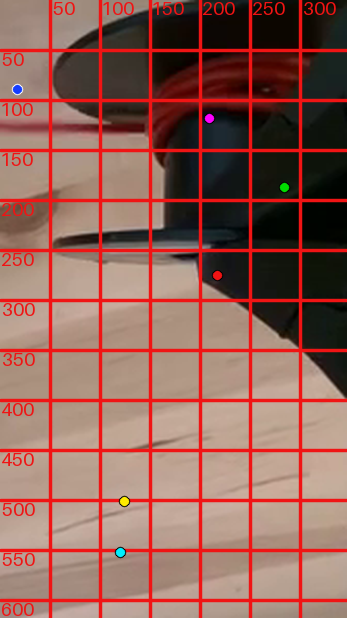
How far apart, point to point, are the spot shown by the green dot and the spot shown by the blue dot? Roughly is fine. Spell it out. one hundred thirty-one millimetres
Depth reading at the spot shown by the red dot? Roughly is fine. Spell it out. ninety-four millimetres
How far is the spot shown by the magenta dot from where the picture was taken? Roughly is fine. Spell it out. one hundred sixteen millimetres
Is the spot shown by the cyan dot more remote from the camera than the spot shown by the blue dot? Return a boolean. true
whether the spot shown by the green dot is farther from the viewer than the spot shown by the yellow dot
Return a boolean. false
